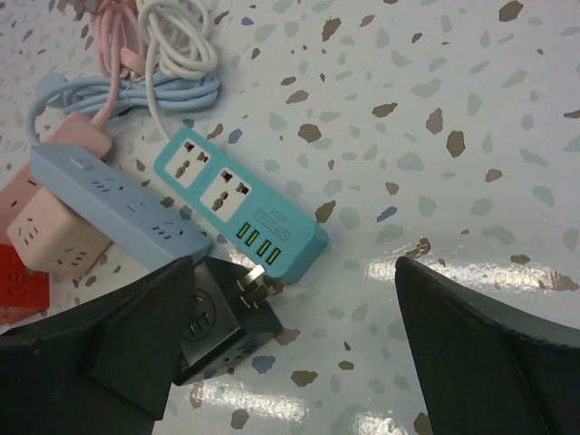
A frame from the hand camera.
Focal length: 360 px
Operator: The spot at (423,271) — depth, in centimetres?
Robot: 12.3 centimetres
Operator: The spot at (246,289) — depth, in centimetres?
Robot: 24.3 centimetres
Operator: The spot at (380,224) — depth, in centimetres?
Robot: 25.6 centimetres
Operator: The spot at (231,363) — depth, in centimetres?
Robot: 24.6 centimetres
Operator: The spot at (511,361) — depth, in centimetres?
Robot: 6.8 centimetres
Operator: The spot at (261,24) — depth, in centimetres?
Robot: 34.5 centimetres
